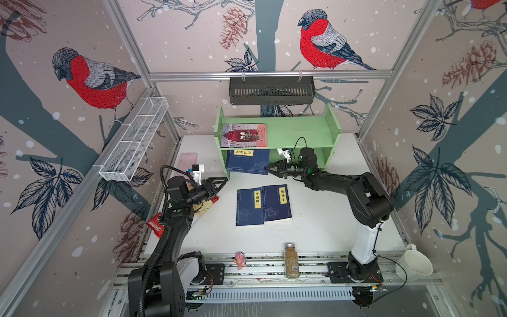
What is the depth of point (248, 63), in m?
0.931
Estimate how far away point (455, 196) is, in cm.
65.4
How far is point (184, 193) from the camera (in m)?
0.656
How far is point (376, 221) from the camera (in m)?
0.520
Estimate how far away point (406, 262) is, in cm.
67.1
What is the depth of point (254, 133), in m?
0.851
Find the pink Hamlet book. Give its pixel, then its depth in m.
(233, 135), 0.841 m
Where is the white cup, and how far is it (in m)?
(410, 267), 0.661 m
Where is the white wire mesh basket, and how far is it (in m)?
(120, 164), 0.706 m
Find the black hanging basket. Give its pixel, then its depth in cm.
(251, 92), 107.2 cm
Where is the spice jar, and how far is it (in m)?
(291, 262), 0.727 m
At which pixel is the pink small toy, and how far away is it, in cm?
(239, 260), 75.9 cm
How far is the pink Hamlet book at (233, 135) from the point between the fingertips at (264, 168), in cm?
20.3
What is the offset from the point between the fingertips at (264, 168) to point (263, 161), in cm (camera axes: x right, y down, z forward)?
-0.3, -3.5, 1.6
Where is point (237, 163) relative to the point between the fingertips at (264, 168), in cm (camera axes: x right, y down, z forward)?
-12.2, -2.5, 1.9
